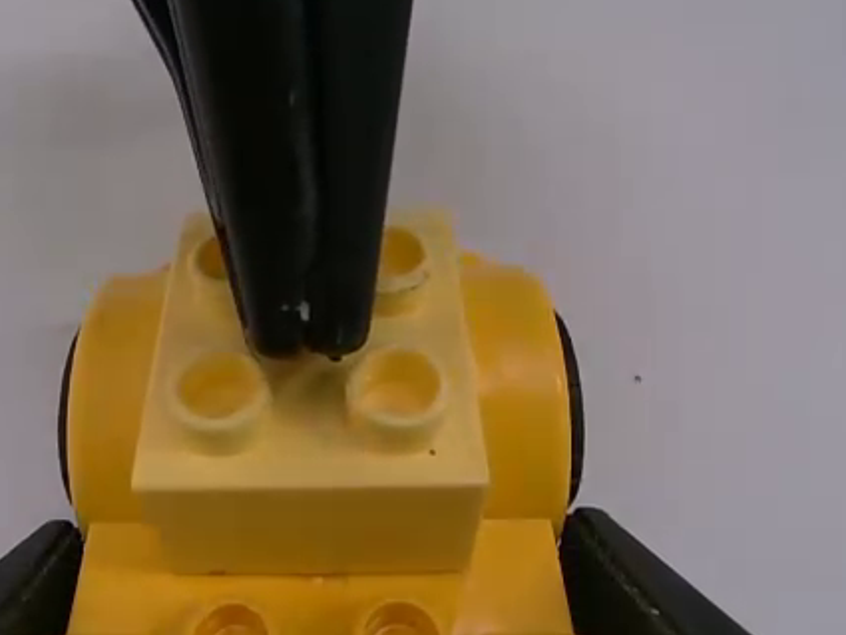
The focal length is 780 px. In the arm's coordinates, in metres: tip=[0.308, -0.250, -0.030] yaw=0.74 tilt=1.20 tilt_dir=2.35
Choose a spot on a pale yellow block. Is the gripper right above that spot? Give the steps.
Pale yellow block: pixel (311, 492)
Going straight down, the gripper lands at: (321, 562)
Error right in the image ≈ 0.002 m
Error up in the image ≈ -0.004 m
Image right, in the arm's axes = (cos(yaw), sin(yaw)) = (cos(0.74), sin(0.74)) = (0.738, 0.674)
Image up, in the arm's axes = (-sin(yaw), cos(yaw)) = (-0.674, 0.738)
Move = error right × image right + error up × image up = 0.002 × (0.738, 0.674) + (-0.004) × (-0.674, 0.738) = (0.004, -0.002) m
Goal = tip + move = (0.308, -0.250) + (0.004, -0.002) = (0.312, -0.252) m
Distance to move = √(0.004² + (-0.002)²) = 0.004 m
Lined up (within 0.02 m)? 0.004 < 0.02, so yes
